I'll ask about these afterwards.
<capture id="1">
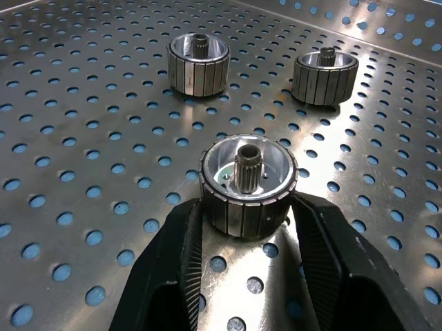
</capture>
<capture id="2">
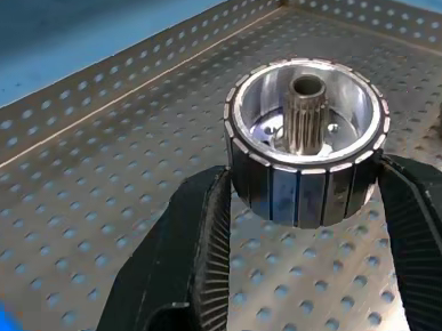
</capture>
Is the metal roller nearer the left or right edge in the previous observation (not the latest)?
right
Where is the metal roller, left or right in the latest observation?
right
